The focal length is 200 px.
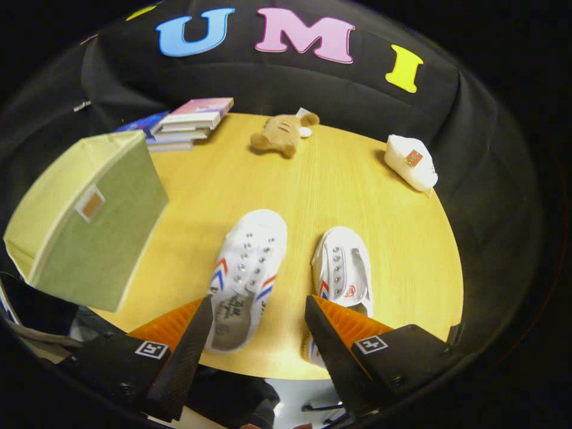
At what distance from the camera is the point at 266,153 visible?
463 mm

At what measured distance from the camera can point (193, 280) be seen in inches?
9.62

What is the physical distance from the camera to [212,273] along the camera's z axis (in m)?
0.256

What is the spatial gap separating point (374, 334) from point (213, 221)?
297 mm

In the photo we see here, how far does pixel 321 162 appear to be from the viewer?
0.469 meters

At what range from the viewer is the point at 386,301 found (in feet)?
0.859

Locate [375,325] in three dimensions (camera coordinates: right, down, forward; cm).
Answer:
(5.7, 7.4, 9.0)

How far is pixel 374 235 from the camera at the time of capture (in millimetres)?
344

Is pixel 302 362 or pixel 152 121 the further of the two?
pixel 152 121

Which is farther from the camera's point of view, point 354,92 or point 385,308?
point 354,92

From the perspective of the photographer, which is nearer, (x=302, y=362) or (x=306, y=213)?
(x=302, y=362)

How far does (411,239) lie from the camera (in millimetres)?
354

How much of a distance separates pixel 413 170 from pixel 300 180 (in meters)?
0.309

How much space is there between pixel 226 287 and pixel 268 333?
0.099 metres

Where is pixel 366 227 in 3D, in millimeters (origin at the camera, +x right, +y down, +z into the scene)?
(155, 26, 354)

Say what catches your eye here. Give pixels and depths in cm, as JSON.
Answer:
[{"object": "round wooden worktop", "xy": [348, 179], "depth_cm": 44.2}]

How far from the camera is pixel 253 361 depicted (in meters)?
0.185

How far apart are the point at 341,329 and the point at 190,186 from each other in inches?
14.84
